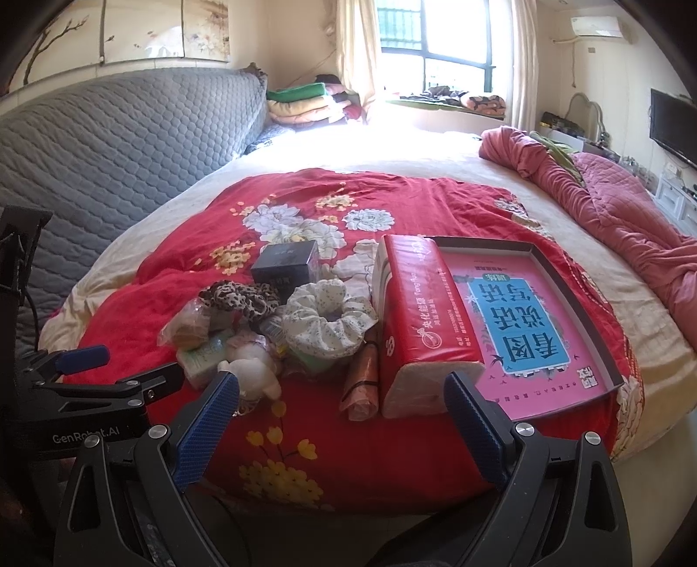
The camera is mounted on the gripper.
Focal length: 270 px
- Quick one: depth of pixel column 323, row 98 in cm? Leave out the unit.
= 154.8
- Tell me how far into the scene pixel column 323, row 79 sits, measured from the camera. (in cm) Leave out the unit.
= 203.2
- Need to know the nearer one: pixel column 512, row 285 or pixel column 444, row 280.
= pixel column 444, row 280
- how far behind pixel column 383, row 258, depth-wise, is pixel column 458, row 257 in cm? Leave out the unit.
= 12.6
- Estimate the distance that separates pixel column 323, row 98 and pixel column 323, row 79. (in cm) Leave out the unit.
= 89.6
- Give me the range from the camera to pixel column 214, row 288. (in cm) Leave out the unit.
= 26.9
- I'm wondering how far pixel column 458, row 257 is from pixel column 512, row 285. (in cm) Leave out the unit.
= 9.9
